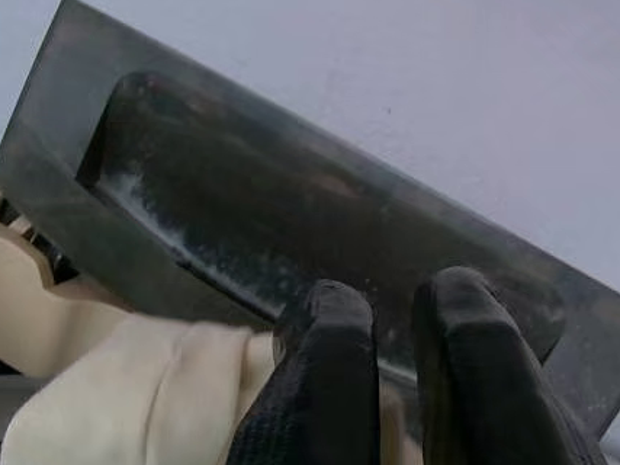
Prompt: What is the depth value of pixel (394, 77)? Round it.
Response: 20 inches.

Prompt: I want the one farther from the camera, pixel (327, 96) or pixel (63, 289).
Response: Pixel (327, 96).

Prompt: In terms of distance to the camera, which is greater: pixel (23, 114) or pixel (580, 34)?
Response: Pixel (580, 34).

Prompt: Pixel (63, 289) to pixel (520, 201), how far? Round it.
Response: 15 inches.

